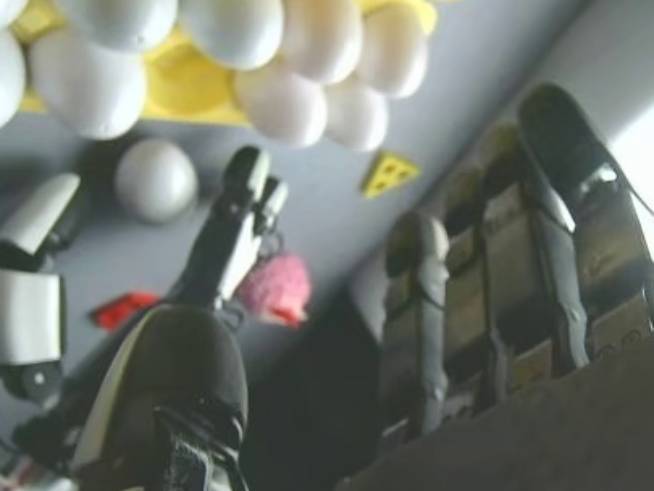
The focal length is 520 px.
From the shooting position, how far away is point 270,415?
2.421 feet

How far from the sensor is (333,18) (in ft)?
0.770

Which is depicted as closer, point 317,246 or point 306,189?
point 306,189

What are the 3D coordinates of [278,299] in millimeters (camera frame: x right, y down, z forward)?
(-42, 48, 473)

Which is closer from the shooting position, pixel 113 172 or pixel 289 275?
pixel 113 172

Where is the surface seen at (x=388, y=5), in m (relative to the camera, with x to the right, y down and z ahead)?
(0.030, -0.112, 0.263)

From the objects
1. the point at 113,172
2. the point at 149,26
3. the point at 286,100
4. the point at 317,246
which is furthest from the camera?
the point at 317,246

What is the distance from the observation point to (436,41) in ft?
1.109

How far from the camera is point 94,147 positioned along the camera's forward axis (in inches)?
12.26

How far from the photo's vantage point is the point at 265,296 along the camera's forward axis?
18.59 inches

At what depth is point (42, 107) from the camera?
23.2 cm

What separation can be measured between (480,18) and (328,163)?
140 millimetres

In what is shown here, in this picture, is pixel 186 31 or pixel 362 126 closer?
pixel 186 31

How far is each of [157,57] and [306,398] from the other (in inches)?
21.25

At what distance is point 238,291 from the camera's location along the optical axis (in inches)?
19.15

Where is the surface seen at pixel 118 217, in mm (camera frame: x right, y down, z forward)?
(-128, -16, 364)

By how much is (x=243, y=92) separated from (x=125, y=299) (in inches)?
9.46

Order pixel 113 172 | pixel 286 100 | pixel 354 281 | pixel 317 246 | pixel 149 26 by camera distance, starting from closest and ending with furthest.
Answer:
pixel 149 26, pixel 286 100, pixel 113 172, pixel 317 246, pixel 354 281

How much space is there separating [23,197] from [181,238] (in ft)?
0.356

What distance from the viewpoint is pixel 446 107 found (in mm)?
403

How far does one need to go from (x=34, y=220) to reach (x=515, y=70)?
331 millimetres

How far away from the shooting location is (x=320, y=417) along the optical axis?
699 mm

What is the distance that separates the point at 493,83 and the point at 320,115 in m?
0.197
